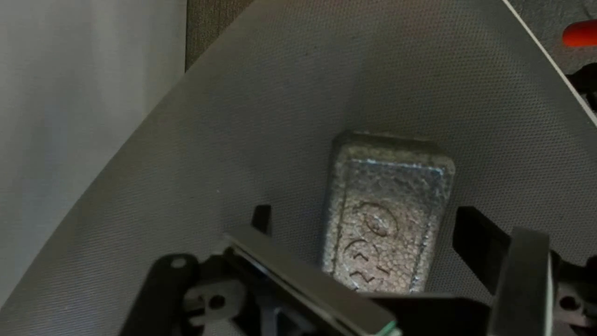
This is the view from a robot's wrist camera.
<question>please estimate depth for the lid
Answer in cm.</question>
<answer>no lid in view</answer>
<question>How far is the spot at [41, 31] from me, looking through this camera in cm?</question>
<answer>41.3</answer>
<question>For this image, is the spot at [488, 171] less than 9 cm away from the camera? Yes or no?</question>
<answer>no</answer>
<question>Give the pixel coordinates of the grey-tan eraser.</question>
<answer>[387, 210]</answer>
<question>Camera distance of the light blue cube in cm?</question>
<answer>no light blue cube in this image</answer>
